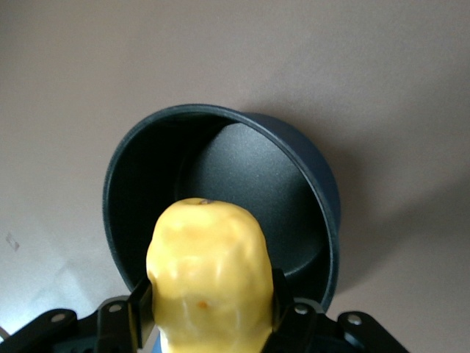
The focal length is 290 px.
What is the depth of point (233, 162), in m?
0.248
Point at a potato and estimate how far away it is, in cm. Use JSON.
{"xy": [207, 276], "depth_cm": 11.7}
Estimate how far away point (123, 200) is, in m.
0.220
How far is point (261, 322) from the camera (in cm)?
12.6
